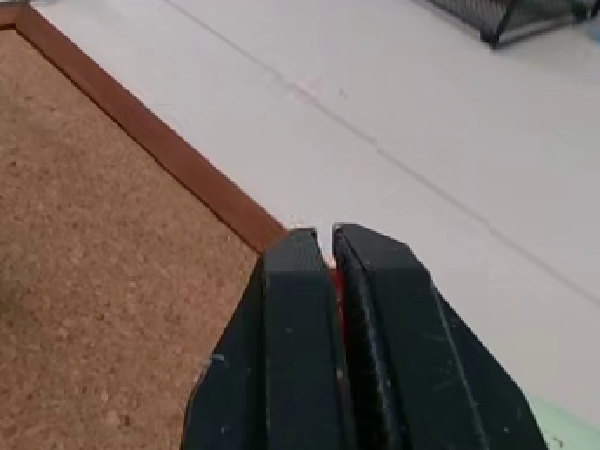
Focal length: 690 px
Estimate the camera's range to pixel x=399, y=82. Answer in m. That's 0.409 m.
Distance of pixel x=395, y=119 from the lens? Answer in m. 0.374 m, roughly.
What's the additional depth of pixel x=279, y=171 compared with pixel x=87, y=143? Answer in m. Roughly 0.048 m.
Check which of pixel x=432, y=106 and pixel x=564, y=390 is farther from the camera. Pixel x=432, y=106 is further away.
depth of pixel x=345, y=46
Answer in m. I'd estimate 0.426 m.
